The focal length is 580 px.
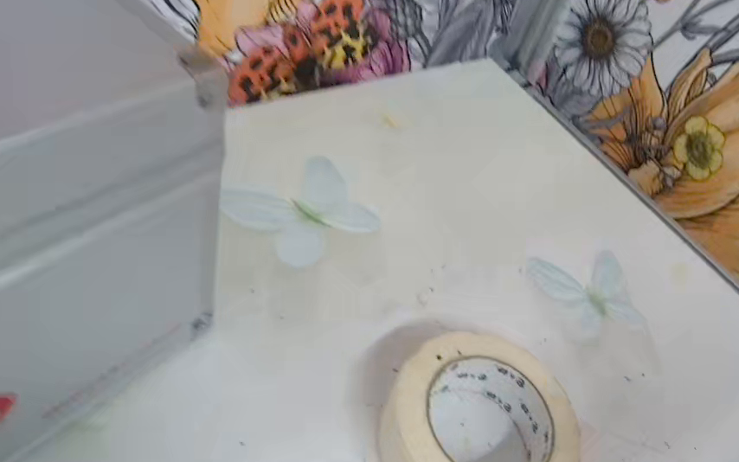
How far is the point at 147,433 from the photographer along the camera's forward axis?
12.37 inches

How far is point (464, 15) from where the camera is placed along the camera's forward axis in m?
0.653

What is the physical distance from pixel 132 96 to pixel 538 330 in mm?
308

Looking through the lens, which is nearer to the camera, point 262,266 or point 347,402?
point 347,402

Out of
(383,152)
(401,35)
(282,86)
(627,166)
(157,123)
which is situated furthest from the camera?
(627,166)

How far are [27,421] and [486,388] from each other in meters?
0.241

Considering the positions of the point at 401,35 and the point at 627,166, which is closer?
the point at 401,35

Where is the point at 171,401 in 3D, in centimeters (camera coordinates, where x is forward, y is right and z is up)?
(32.9, -10.2, -8.7)

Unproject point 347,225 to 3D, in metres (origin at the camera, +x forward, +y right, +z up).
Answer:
(0.451, -0.012, 0.002)

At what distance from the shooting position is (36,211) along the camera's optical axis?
22.4cm

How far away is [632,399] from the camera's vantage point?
40.2 cm

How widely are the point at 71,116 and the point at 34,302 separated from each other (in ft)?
0.237

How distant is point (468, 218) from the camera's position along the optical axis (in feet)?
1.621

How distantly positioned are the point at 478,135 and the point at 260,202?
238 millimetres

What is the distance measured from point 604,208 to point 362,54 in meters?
0.272

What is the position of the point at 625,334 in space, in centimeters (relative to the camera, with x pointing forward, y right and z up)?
(44.6, 21.1, -7.8)

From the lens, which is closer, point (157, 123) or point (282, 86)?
point (157, 123)

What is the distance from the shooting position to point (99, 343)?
0.952 feet

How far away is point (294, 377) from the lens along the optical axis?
35.4 centimetres

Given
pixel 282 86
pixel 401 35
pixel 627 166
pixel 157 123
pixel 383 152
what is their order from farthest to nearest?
pixel 627 166 → pixel 401 35 → pixel 282 86 → pixel 383 152 → pixel 157 123

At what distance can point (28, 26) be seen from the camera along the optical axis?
9.49 inches

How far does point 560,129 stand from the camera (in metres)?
0.633

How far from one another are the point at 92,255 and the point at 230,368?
117mm
